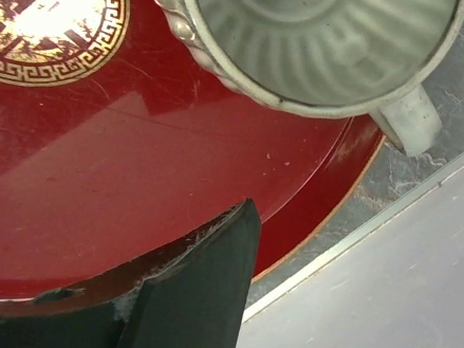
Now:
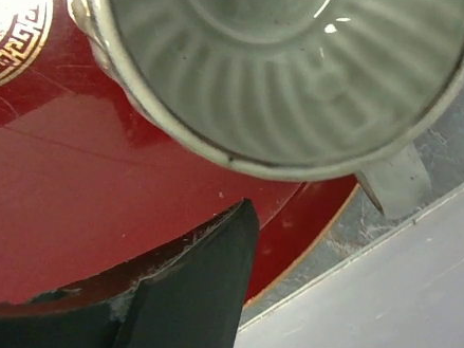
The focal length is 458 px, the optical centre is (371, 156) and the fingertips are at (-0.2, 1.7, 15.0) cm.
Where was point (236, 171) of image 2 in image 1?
[285, 111]
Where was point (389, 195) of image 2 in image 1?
[407, 132]
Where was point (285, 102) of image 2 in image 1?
[317, 67]
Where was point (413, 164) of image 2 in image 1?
[425, 106]
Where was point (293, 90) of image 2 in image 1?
[323, 58]
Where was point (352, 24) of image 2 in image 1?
out of view
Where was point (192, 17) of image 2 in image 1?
[237, 4]
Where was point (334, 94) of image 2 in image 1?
[357, 59]
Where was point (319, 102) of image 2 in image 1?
[345, 66]
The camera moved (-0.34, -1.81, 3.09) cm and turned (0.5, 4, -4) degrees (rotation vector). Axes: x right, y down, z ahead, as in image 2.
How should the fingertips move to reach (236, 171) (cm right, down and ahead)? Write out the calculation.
In image 1: (285, 111)
Lens distortion: small
Corrected for the turn = (285, 111) rotated by (-0.5, -4, 4) degrees = (255, 107)
Parallax in y = 107 - 171 = -64 px
Pixels from centre = 107 - 156 = -49 px
Depth = (focal length × move down - pixels from centre × move ahead) / parallax = (458 × (-1.81) - (-49) × 3.09) / (-64) = (-828.98 - (-151.41)) / (-64) = -677.57 / (-64) = 10.6 cm
Right of the camera = (x - centre x) × depth / focal length = (236 - 371) × 10.6 / 458 = -3.1 cm
Down from the camera = (y - centre y) × depth / focal length = (171 - 156) × 10.6 / 458 = 0.3 cm
Offset = (right, down, depth) - fingertips = (-3.1, 0.3, 10.6) - (-0.2, 1.7, 15.0) = (-2.9, -1.4, -4.4) cm
Between the fingers? no
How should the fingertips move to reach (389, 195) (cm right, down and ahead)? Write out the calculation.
In image 1: (407, 132)
Lens distortion: small
Corrected for the turn = (407, 132) rotated by (-0.5, -4, 4) degrees = (376, 138)
Parallax in y = 138 - 195 = -57 px
Pixels from centre = 138 - 156 = -18 px
Depth = (focal length × move down - pixels from centre × move ahead) / parallax = (458 × (-1.81) - (-18) × 3.09) / (-57) = (-828.98 - (-55.62)) / (-57) = -773.36 / (-57) = 13.6 cm
Right of the camera = (x - centre x) × depth / focal length = (389 - 371) × 13.6 / 458 = 0.5 cm
Down from the camera = (y - centre y) × depth / focal length = (195 - 156) × 13.6 / 458 = 1.2 cm
Offset = (right, down, depth) - fingertips = (0.5, 1.2, 13.6) - (-0.2, 1.7, 15.0) = (0.7, -0.5, -1.4) cm
Between the fingers? maybe
